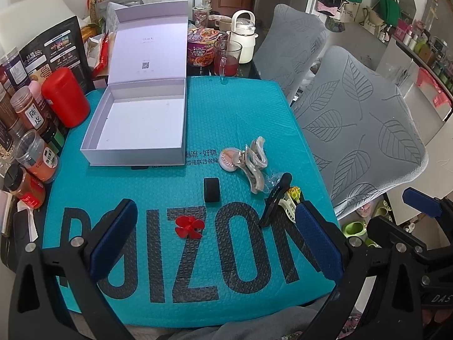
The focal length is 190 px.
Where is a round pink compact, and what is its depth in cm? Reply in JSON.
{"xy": [227, 159], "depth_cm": 39.1}
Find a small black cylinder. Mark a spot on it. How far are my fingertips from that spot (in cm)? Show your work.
Where the fingertips would meet: at (213, 194), depth ≈ 13.1 cm
Small black cylinder: at (211, 190), depth ≈ 32.1 cm
Forward = object depth − fingertip depth = 32.1 − 13.1 = 19.0 cm
Right of the fingertips ≈ -0.4 cm
Down from the fingertips ≈ 4.2 cm
Total distance = √(forward² + right² + down²) = √(19.0² + (-0.4)² + 4.2²) = 19.5 cm
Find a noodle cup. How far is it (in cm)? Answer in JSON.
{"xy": [201, 46], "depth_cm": 56.3}
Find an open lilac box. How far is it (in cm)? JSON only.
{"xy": [140, 123], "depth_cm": 44.9}
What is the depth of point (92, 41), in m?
0.463
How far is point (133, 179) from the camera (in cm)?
36.4
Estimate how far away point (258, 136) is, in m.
0.404
